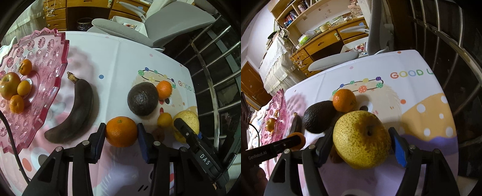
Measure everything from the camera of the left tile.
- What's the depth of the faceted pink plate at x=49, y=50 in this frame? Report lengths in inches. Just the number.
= 5.4
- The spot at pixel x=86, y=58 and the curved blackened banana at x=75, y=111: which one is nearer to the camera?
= curved blackened banana at x=75, y=111
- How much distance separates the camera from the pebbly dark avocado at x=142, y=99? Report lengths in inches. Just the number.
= 5.7
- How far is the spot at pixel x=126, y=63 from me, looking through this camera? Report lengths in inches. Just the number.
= 8.6
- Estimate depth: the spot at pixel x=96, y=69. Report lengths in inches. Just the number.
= 7.6
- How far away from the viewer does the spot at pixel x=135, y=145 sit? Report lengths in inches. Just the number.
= 6.7
